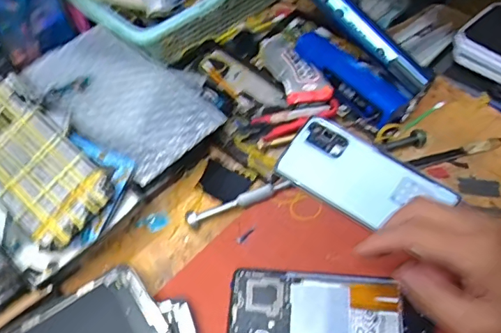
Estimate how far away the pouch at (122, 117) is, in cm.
42.3
